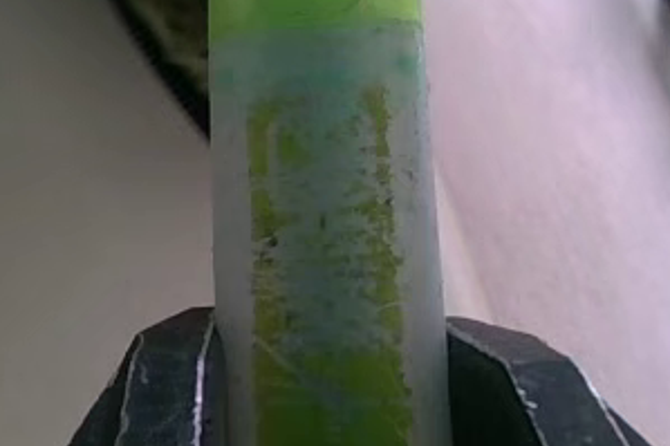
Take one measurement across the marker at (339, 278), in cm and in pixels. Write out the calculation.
True size ≈ 2.2 cm
Edge pixels: (215, 282), (439, 275)
Apparent size = √((439 − 215)² + (282 − 275)²) = 224 px
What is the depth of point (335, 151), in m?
0.09
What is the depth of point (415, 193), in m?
0.09
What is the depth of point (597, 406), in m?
0.07
